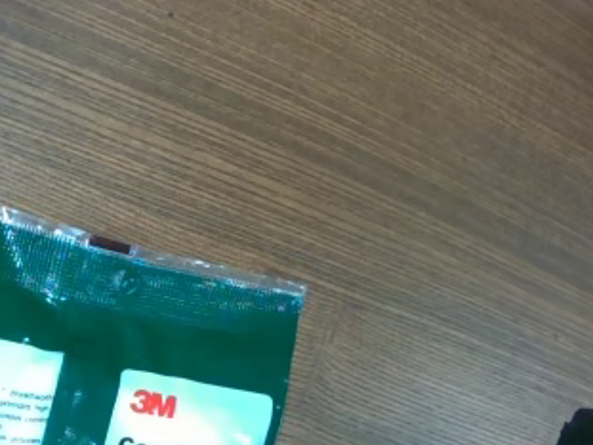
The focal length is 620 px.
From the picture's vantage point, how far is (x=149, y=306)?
0.725 feet

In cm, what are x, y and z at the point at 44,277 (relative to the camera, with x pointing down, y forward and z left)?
(1.9, 20.9, 8.8)

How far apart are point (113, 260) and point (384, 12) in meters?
0.163

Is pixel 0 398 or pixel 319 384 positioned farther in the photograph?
pixel 319 384

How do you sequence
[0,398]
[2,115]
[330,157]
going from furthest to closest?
[330,157] > [2,115] > [0,398]

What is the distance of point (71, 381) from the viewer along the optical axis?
203 mm

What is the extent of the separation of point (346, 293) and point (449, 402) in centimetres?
6.8

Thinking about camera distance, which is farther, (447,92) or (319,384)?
(447,92)

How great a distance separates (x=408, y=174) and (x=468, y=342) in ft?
0.258

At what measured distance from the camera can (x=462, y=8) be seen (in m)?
0.299

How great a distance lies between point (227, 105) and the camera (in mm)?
248

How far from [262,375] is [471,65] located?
0.173 metres

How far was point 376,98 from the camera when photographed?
27.5cm

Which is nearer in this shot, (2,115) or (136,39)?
(2,115)

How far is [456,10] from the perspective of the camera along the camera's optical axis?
297mm

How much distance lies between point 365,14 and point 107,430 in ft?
0.661

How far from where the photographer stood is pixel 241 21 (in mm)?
254

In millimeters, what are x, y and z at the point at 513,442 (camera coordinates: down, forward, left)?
(98, 284, -97)

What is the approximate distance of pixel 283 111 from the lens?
0.844 feet

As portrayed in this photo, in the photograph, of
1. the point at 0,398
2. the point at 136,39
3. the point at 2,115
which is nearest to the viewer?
the point at 0,398

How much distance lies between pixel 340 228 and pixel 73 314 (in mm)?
113

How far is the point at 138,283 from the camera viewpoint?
222 mm

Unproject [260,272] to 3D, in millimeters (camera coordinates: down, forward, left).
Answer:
(20, 246, 15)
